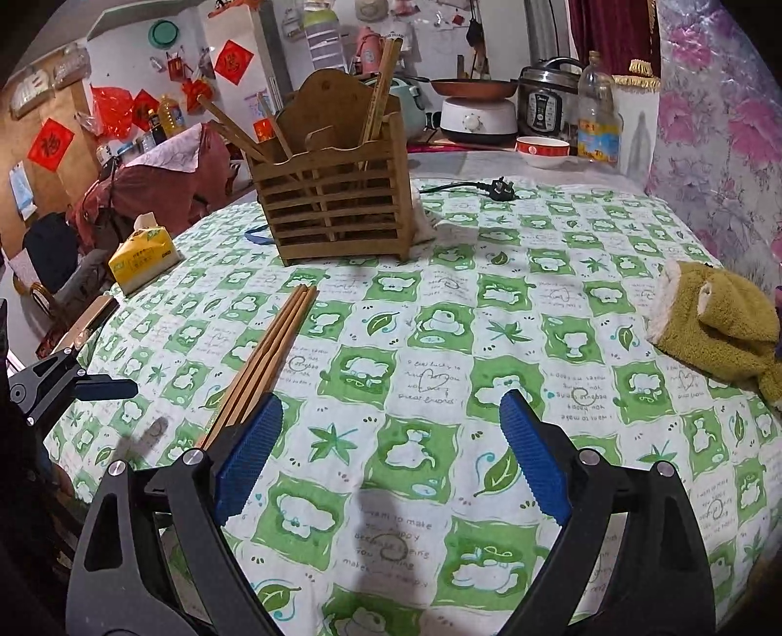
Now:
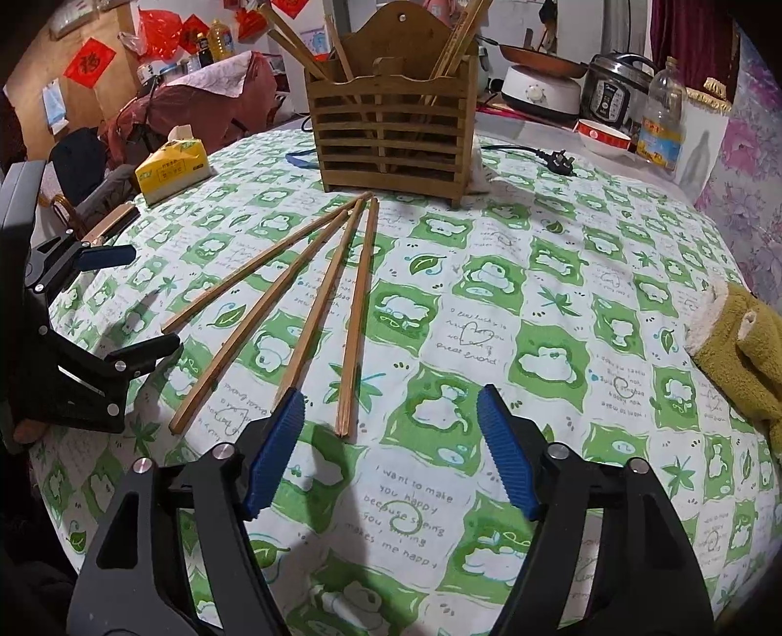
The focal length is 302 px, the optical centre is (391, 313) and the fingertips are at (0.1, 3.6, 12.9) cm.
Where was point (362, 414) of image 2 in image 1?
[343, 467]
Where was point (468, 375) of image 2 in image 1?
[430, 417]
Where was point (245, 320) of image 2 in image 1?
[230, 398]
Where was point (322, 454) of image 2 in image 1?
[314, 505]
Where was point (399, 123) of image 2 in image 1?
[338, 192]
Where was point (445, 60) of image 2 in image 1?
[369, 124]
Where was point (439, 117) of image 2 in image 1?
[373, 180]
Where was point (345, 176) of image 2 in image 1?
[300, 250]
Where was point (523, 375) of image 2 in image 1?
[481, 408]
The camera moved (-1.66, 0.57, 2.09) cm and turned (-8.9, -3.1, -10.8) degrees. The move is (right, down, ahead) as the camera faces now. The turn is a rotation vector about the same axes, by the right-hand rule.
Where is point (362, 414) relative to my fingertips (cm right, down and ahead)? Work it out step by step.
In image 1: (343, 467)
Lens distortion: too large to triangulate
Depth by eye ~ 13.0 cm
Right of the camera ~ -1.3 cm
Down from the camera ~ 4.6 cm
Offset = (right, down, depth) - fingertips = (-1.3, 4.6, 13.0) - (0.1, 3.6, 12.9) = (-1.4, 1.0, 0.1) cm
Between the fingers? yes
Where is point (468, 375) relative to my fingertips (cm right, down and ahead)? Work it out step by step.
In image 1: (430, 417)
Lens distortion: small
Without the rotation = (430, 417) rotated by (8.9, 3.1, 10.8) degrees = (429, 374)
Disparity in x = 429 - 468 = -39 px
Pixels from centre = 429 - 391 = 38 px
Depth = (focal length * move right - pixels from centre * move ahead) / disparity = (302 * (-1.66) - 38 * 2.09) / (-39) = (-501.32 - 79.42) / (-39) = -580.74 / (-39) = 14.9 cm
Right of the camera ~ 4.0 cm
Down from the camera ~ 3.2 cm
Offset = (right, down, depth) - fingertips = (4.0, 3.2, 14.9) - (0.1, 3.6, 12.9) = (3.9, -0.4, 2.0) cm
Between the fingers? no
